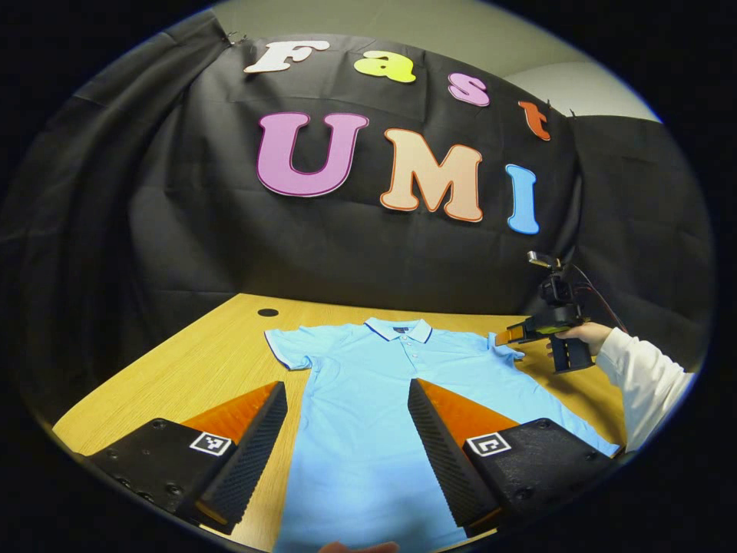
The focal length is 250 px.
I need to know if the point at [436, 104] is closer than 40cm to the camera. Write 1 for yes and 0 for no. 0
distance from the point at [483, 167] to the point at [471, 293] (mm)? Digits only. 477
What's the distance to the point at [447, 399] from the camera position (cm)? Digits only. 11.4
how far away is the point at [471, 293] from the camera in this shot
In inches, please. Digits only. 29.7
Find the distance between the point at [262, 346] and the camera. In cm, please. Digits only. 40.6
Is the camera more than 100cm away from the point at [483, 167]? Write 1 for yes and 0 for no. 0
